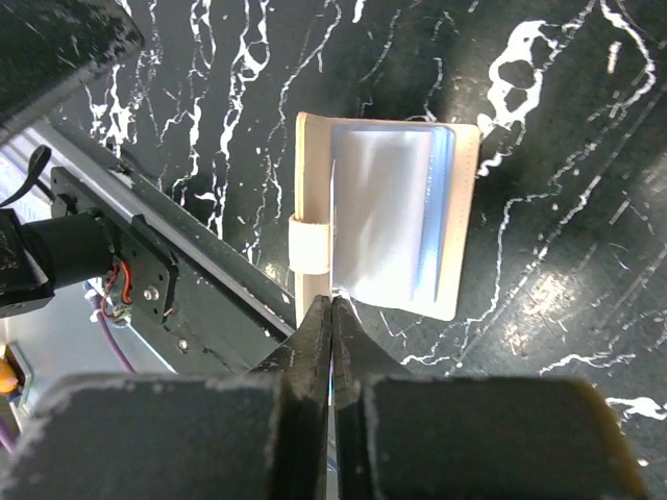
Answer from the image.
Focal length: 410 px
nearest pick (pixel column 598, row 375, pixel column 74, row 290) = pixel column 598, row 375
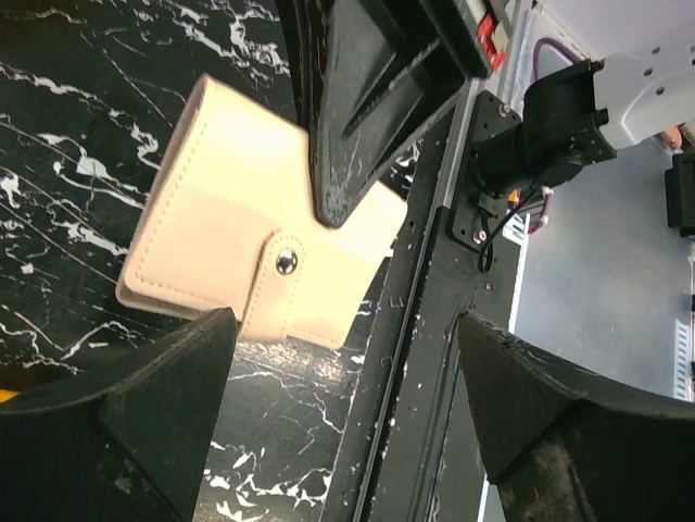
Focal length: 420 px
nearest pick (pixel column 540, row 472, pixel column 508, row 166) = pixel column 540, row 472
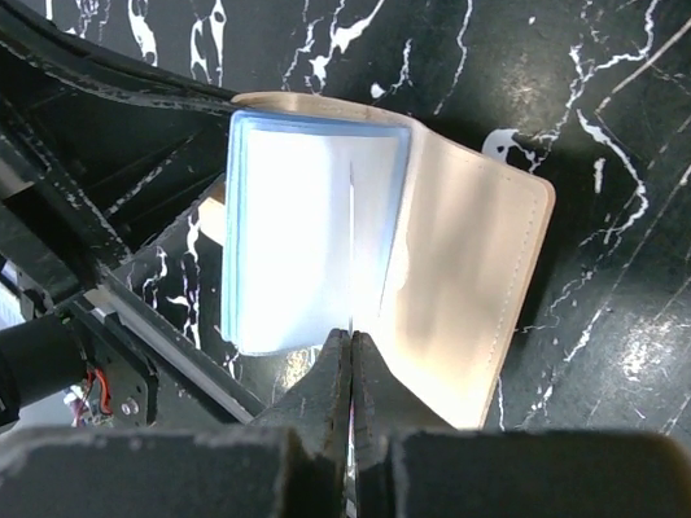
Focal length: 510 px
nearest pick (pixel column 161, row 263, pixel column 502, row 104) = pixel column 502, row 104
